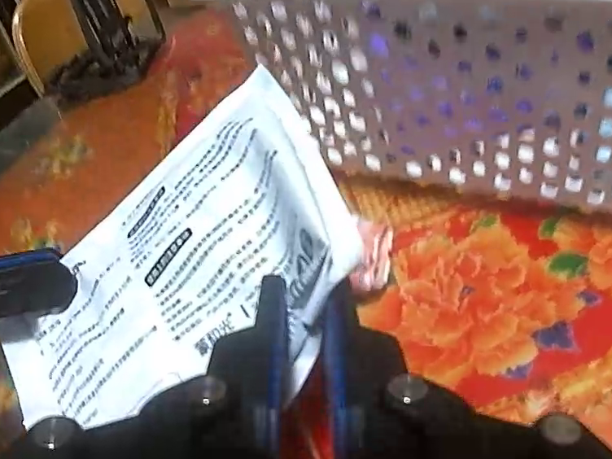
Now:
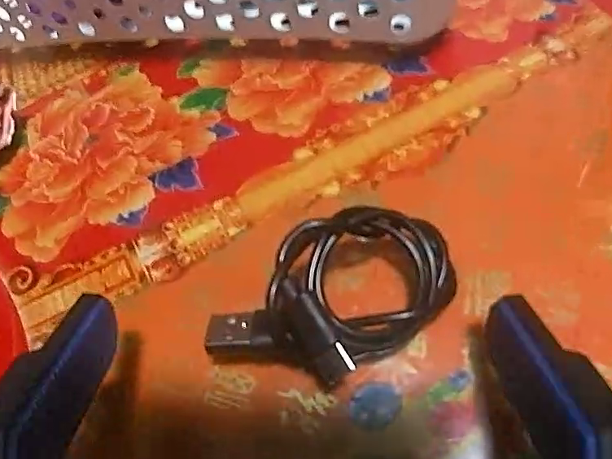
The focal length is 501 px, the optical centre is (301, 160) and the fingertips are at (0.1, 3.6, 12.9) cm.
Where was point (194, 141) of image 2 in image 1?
[567, 305]
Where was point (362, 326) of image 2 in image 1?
out of view
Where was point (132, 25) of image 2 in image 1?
[501, 183]
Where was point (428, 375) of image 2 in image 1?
out of view
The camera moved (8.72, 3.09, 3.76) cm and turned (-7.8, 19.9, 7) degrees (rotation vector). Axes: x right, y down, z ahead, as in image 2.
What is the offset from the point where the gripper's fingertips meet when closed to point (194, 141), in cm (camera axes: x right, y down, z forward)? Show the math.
In image 1: (567, 305)
Lens distortion: too large to triangulate
Estimated depth ≈ 18.3 cm
Right of the camera = (x − centre x) × depth ÷ focal length = (194 − 301) × 18.3 ÷ 501 = -3.9 cm
Down from the camera = (y − centre y) × depth ÷ focal length = (141 − 160) × 18.3 ÷ 501 = -0.7 cm
Offset = (right, down, depth) − fingertips = (-3.9, -0.7, 18.3) − (0.1, 3.6, 12.9) = (-4.0, -4.3, 5.4) cm
Between the fingers? no
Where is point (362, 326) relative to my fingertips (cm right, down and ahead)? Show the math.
In image 1: out of view, so can't triangulate
Estimated depth ≈ 12.0 cm
Right of the camera ≈ 1.5 cm
Down from the camera ≈ 4.2 cm
Offset = (right, down, depth) − fingertips = (1.5, 4.2, 12.0) − (0.1, 3.6, 12.9) = (1.4, 0.6, -0.9) cm
Between the fingers? yes
